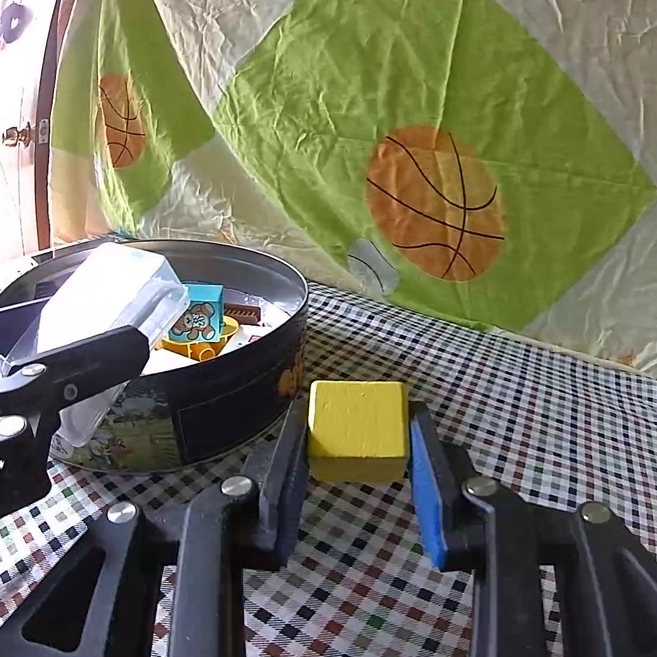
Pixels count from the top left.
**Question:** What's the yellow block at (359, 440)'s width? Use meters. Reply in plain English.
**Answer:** The yellow block at (359, 440) measures 0.028 meters across.

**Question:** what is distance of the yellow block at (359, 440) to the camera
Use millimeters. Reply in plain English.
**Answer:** The range from the camera to the yellow block at (359, 440) is 105 millimeters.

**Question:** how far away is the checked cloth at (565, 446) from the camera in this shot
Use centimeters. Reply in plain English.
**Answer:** The camera is separated from the checked cloth at (565, 446) by 25.7 centimeters.

